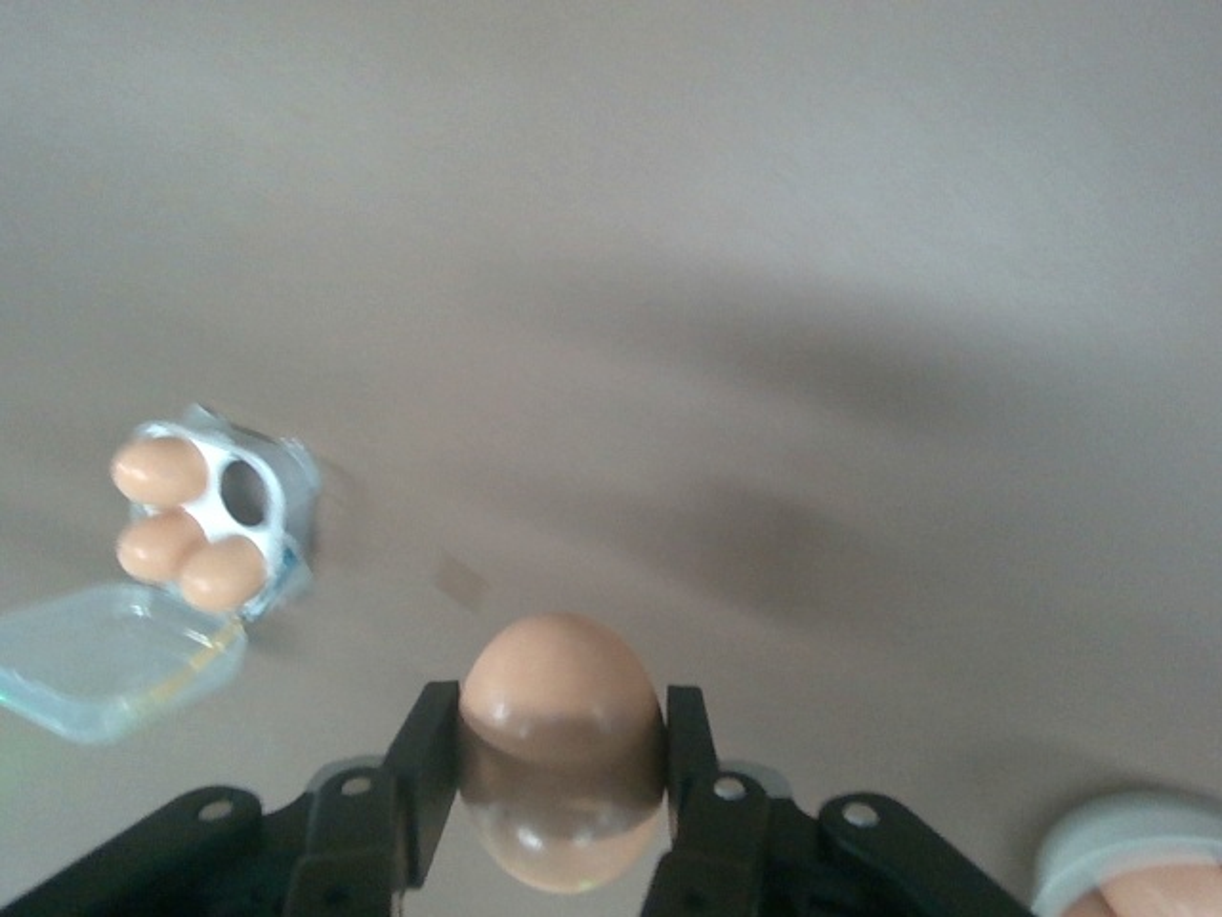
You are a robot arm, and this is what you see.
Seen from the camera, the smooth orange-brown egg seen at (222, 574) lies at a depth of 396 mm.
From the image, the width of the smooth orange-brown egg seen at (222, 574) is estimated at 44 mm.
